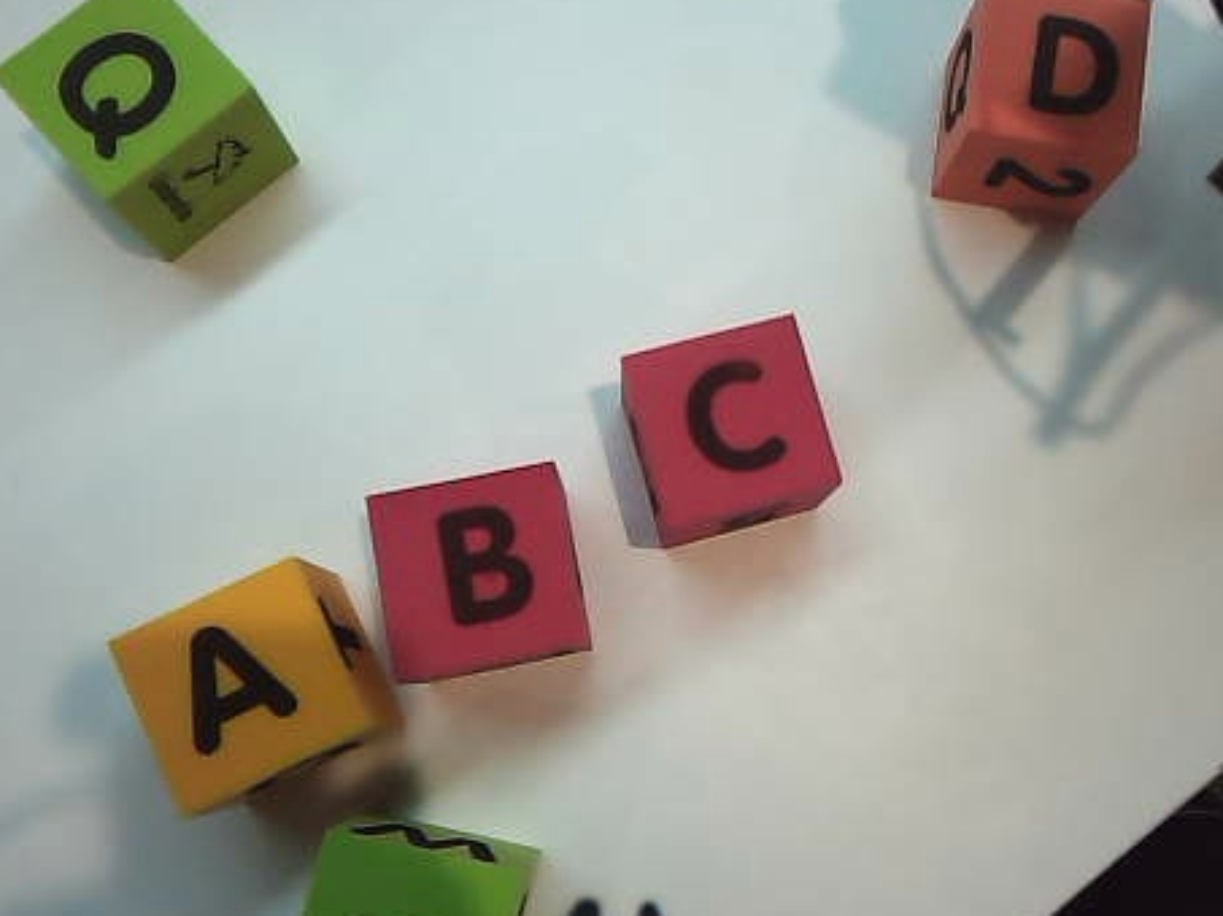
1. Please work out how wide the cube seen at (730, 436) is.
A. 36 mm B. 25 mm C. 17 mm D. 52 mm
D.
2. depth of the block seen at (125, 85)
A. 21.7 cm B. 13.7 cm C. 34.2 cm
C.
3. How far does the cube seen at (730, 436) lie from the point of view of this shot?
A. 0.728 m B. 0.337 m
B.
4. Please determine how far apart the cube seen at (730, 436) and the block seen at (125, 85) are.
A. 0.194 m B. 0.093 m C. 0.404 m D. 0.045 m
A.
